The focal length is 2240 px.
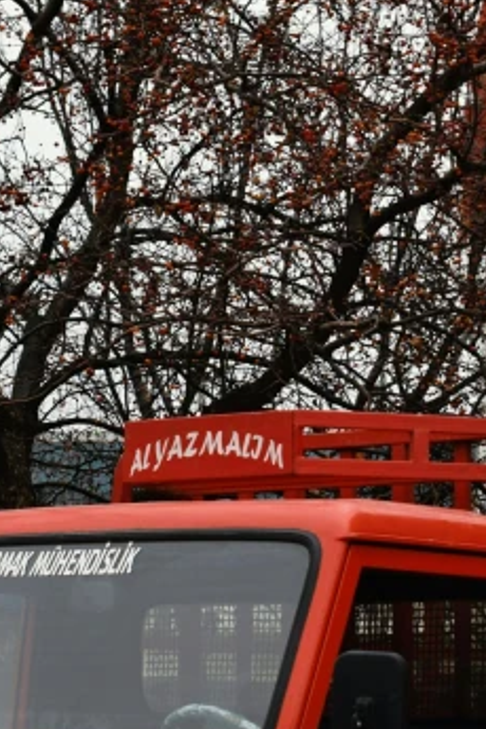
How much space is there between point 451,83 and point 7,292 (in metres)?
2.50

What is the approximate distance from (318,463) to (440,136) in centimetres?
518

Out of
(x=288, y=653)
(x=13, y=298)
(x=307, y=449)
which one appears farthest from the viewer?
(x=13, y=298)

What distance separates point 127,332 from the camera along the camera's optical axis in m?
11.6

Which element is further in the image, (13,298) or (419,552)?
(13,298)

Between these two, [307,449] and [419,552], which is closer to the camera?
[419,552]

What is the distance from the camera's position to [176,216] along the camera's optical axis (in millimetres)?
11526

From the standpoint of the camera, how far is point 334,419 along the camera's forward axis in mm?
6460

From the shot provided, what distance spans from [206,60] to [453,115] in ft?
4.53

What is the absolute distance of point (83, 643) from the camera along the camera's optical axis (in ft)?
18.0

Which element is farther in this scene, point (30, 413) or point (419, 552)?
point (30, 413)

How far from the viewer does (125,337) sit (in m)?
11.8

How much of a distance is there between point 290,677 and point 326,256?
7.46 m

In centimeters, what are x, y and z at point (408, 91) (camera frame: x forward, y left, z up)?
(1214, -89, 146)

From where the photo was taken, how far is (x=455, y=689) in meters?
5.77

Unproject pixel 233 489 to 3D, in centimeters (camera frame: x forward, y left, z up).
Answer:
(679, 3, -38)

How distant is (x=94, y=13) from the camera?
12.1 metres

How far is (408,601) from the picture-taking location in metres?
5.62

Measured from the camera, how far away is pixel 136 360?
11.8 metres

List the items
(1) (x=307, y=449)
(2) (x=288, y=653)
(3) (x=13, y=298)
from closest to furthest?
(2) (x=288, y=653), (1) (x=307, y=449), (3) (x=13, y=298)

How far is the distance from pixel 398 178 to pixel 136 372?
5.85 ft

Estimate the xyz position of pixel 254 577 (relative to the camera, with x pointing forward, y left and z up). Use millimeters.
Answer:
(5424, -28, -517)

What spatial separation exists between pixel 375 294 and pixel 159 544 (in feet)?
21.2
